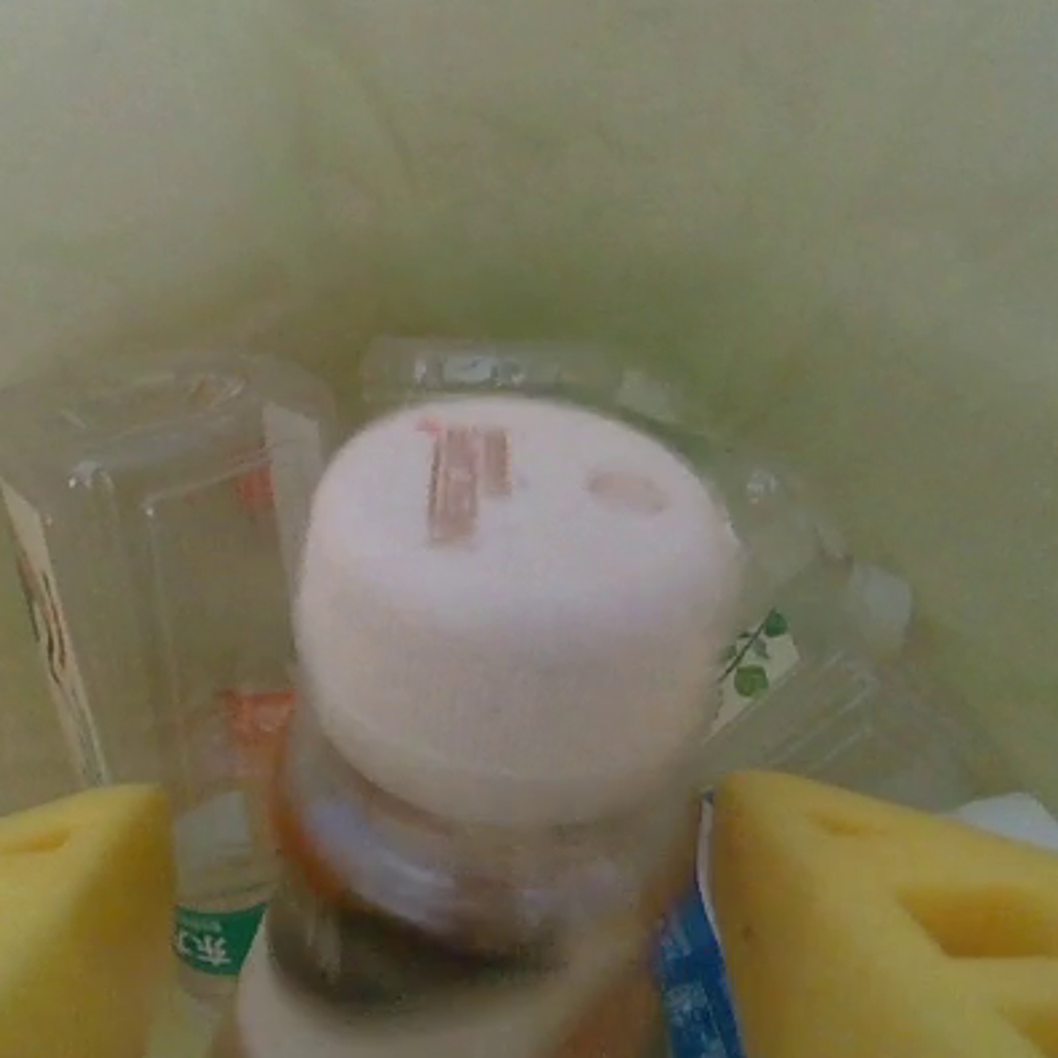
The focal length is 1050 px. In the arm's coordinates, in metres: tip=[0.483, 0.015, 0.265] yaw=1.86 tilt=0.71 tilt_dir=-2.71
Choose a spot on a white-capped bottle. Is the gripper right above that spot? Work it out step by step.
White-capped bottle: pixel (512, 593)
Going straight down, the gripper lands at: (441, 828)
Error right in the picture ≈ 0.009 m
Error up in the picture ≈ 0.018 m
Picture right, in the arm's axes = (cos(yaw), sin(yaw)) = (cos(1.86), sin(1.86)) = (-0.285, 0.958)
Picture up, in the arm's axes = (-sin(yaw), cos(yaw)) = (-0.958, -0.285)
Move = error right × picture right + error up × picture up = 0.009 × (-0.285, 0.958) + 0.018 × (-0.958, -0.285) = (-0.020, 0.003) m
New position = tip + move = (0.483, 0.015) + (-0.020, 0.003) = (0.463, 0.018) m
Distance to move = √((-0.020)² + 0.003²) = 0.02022 m
Lined up (within 0.02 m)? 0.02022 ≥ 0.02, so no
